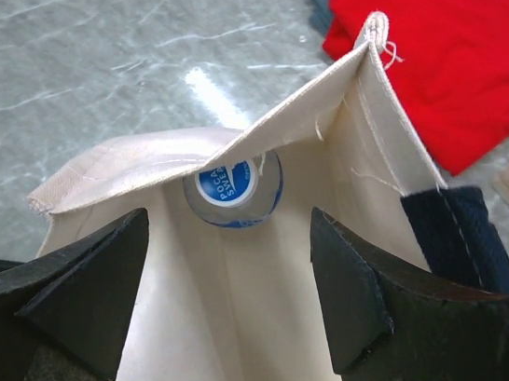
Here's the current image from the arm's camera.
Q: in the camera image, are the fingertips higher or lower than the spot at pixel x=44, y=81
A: lower
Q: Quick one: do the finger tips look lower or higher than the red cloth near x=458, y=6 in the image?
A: lower
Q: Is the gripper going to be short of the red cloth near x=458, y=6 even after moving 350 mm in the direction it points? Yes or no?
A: no
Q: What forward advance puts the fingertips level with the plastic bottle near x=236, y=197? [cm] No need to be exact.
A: 2 cm
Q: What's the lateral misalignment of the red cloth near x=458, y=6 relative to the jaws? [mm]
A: right 203 mm
